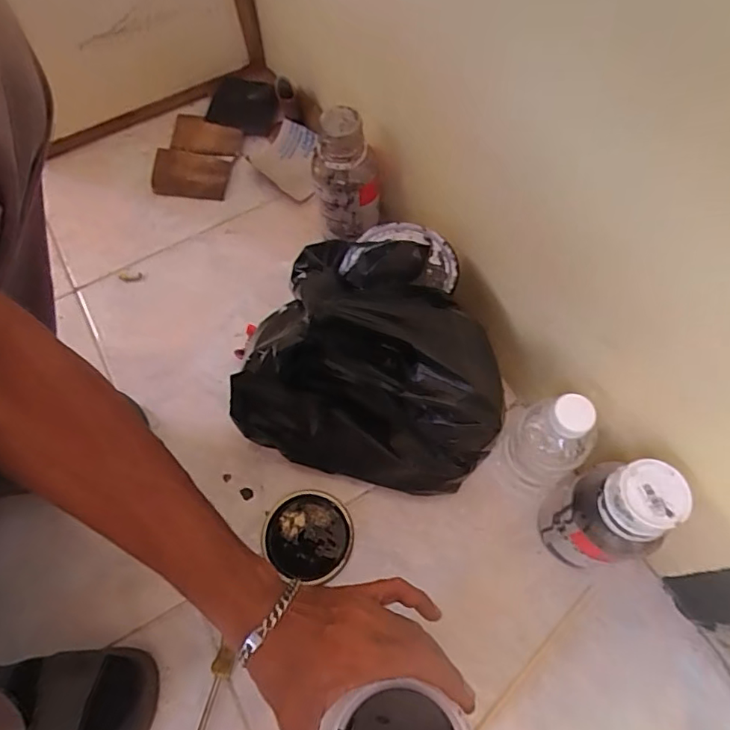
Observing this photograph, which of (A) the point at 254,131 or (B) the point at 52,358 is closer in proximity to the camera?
(B) the point at 52,358

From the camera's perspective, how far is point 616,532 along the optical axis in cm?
39.1

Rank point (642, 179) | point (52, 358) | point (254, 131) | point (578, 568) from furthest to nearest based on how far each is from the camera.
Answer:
point (254, 131), point (578, 568), point (642, 179), point (52, 358)

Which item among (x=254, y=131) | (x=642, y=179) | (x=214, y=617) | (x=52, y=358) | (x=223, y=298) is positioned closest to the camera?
(x=52, y=358)

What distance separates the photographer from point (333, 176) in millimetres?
557

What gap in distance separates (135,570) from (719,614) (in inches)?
20.78

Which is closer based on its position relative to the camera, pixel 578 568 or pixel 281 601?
pixel 281 601

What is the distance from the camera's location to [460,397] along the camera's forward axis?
1.348 feet

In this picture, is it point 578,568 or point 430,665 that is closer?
point 430,665

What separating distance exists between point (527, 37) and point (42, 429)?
0.366 metres

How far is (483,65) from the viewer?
37.4 centimetres

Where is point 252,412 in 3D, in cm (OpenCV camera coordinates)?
(-10.7, 4.5, 50.2)

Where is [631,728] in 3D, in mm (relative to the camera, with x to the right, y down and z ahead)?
(226, 308, 447)

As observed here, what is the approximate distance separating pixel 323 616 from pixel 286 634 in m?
0.027

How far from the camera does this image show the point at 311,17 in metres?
0.627

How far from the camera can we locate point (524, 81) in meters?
0.360

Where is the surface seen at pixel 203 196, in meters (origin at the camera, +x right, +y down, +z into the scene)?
(-0.220, -0.230, 0.716)

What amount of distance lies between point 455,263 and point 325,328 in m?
0.161

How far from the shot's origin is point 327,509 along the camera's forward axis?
0.531 meters

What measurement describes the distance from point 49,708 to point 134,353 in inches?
13.54

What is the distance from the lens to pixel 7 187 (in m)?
0.300

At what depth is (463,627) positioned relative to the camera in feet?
1.604

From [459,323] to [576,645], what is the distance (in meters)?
0.310
